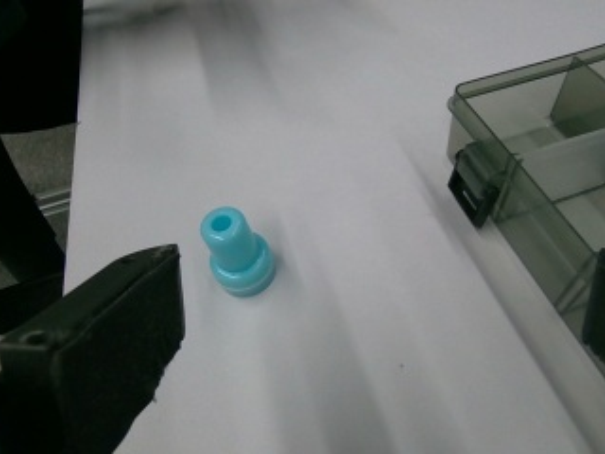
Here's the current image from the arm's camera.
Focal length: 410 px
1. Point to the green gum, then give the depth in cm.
Green gum not visible.
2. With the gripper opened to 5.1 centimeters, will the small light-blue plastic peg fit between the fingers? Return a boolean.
True
